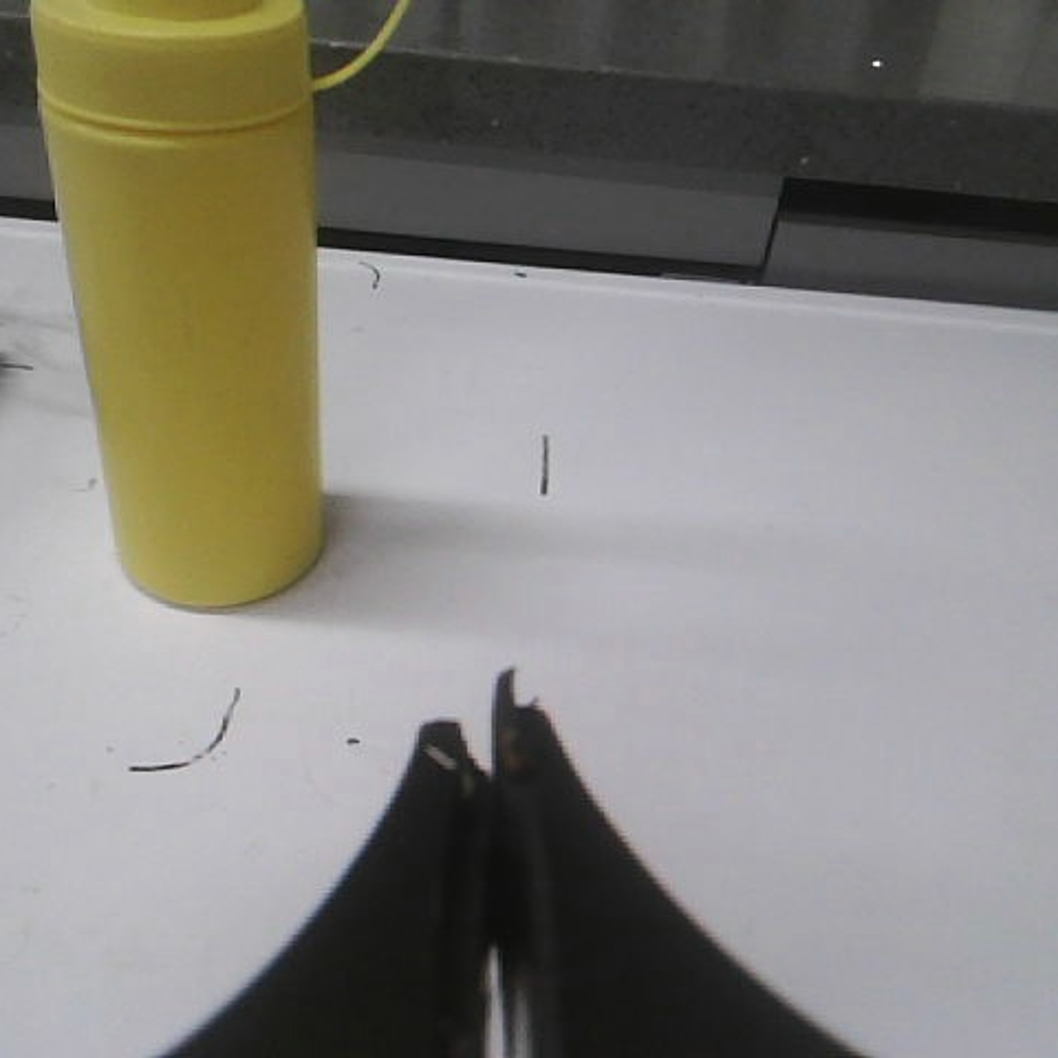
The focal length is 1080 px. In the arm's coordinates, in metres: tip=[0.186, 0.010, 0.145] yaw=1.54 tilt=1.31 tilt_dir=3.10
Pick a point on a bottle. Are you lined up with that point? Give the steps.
Bottle: at (199, 307)
Spot straight below the gripper: below the picture
Gap right in the picture ≈ -0.067 m
Gap up in the picture ≈ 0.162 m
Picture right, in the arm's axes = (cos(yaw), sin(yaw)) = (cos(1.54), sin(1.54)) = (0.031, 1.000)
Picture up, in the arm's axes = (-sin(yaw), cos(yaw)) = (-1.000, 0.031)
Move = gap right * picture right + gap up * picture up = -0.067 * (0.031, 1.000) + 0.162 * (-1.000, 0.031) = (-0.164, -0.062) m
Target = tip + move = (0.186, 0.010) + (-0.164, -0.062) = (0.022, -0.052) m
Length of the move = sqrt((-0.164)^2 + (-0.062)^2) = 0.175 m
Lined up (within 0.02 m)? 0.175 >= 0.02, so no
